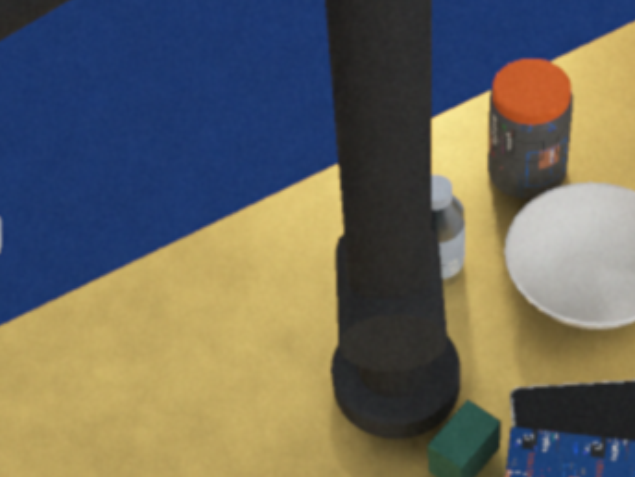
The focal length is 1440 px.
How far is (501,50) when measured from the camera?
260.0 cm

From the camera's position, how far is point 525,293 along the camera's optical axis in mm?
1331

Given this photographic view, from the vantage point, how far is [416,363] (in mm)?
1219

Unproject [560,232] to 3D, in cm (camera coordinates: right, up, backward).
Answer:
(23.4, 0.6, -141.1)

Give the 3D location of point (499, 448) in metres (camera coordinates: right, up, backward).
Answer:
(0.162, -0.187, -1.293)

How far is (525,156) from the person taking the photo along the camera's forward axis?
139.6 cm

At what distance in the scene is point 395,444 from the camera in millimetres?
1307

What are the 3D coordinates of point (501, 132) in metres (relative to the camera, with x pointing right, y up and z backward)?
(0.174, 0.101, -1.387)

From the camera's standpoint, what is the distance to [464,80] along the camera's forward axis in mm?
2566

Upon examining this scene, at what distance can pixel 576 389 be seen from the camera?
1.317 m

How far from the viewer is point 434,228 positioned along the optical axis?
1.330 meters

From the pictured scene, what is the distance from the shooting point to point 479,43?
2.615 metres
